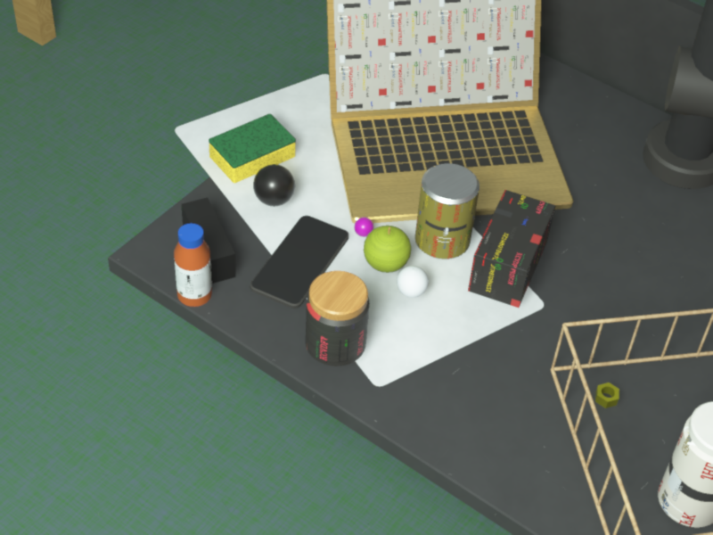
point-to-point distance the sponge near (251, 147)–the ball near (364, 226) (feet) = 0.7
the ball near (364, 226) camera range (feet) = 5.5
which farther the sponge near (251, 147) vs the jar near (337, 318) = sponge
